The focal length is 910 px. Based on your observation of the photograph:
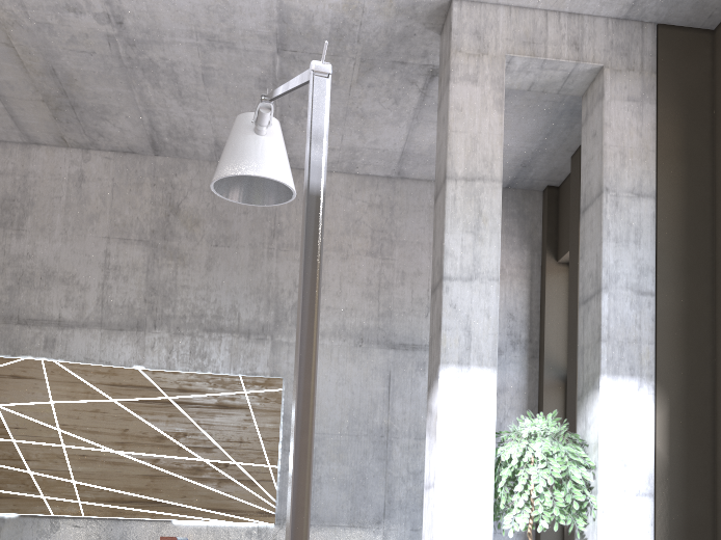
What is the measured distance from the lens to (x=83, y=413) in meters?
9.04

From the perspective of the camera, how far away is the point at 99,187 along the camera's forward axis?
9893mm

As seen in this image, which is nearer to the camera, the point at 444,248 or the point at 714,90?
the point at 444,248

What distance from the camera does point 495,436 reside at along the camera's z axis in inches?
241

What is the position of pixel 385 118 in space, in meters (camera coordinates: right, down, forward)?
(0.25, -1.39, 8.88)

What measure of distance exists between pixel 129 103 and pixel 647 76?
468 centimetres

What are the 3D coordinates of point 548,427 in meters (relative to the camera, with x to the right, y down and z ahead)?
(1.32, 1.09, 6.27)

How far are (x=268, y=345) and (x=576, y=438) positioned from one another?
4.02 m

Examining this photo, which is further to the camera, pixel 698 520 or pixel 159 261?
pixel 159 261

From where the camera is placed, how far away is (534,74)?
7.13 metres

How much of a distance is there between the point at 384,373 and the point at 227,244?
7.02 ft

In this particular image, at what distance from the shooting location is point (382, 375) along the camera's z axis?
378 inches

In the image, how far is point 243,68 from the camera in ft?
26.7

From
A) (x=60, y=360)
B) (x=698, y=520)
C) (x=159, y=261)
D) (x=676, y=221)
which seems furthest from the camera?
(x=159, y=261)

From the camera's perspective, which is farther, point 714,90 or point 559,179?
point 559,179

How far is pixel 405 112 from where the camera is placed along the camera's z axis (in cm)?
873

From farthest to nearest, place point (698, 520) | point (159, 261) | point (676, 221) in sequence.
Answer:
1. point (159, 261)
2. point (676, 221)
3. point (698, 520)

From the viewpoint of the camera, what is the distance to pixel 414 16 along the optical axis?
7215 mm

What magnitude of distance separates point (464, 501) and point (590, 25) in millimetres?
3627

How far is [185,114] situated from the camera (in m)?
9.06

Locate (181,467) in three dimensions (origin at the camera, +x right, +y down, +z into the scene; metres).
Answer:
(-1.81, 1.99, 9.10)

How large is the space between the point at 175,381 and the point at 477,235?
4185 millimetres

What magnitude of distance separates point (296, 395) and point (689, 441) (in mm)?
4417
